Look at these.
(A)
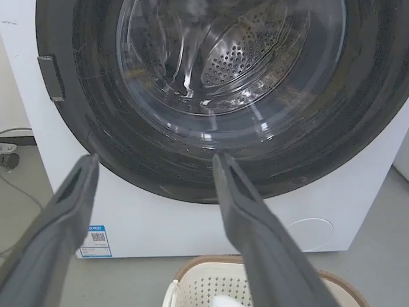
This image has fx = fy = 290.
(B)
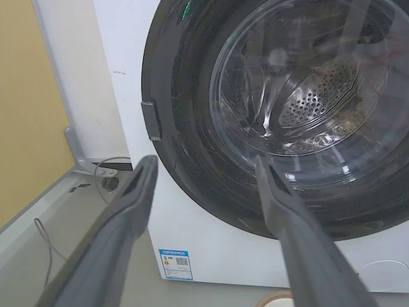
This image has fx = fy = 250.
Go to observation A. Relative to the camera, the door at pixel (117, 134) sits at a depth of 424 mm.
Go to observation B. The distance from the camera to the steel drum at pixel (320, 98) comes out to 397 mm.
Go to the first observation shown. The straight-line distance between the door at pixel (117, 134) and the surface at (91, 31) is 150 mm.
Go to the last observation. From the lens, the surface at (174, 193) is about 474 mm away.
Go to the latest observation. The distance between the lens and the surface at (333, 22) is 322 mm.
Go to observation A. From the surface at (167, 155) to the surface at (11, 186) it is 702 mm.
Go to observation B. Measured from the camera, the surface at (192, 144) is 397 mm away.
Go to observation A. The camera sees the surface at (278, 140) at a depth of 468 mm.
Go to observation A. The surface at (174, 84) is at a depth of 460 mm.
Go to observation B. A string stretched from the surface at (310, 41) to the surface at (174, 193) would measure 345 mm.
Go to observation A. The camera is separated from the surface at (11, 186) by 859 mm.
